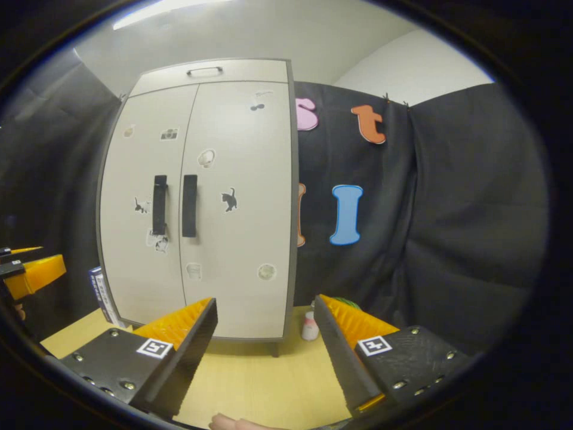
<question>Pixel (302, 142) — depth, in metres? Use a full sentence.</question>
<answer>Pixel (302, 142) appears at a camera distance of 0.821 meters.</answer>
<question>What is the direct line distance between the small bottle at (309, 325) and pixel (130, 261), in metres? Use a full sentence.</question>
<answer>From the small bottle at (309, 325) to pixel (130, 261) it is 0.629 meters.</answer>
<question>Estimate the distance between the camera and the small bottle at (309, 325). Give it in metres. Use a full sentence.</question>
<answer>The distance from the camera to the small bottle at (309, 325) is 0.582 meters.</answer>
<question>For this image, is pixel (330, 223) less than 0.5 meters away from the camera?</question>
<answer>No.</answer>
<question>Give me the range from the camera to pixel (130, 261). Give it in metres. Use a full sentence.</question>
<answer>Looking through the camera, pixel (130, 261) is about 0.363 meters away.</answer>
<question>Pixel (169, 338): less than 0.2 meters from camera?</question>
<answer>Yes.</answer>
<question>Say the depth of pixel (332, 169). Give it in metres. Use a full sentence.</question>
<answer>Seen from the camera, pixel (332, 169) lies at a depth of 0.845 meters.</answer>
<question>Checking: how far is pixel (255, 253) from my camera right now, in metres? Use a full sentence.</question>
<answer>Pixel (255, 253) appears at a camera distance of 0.408 meters.</answer>
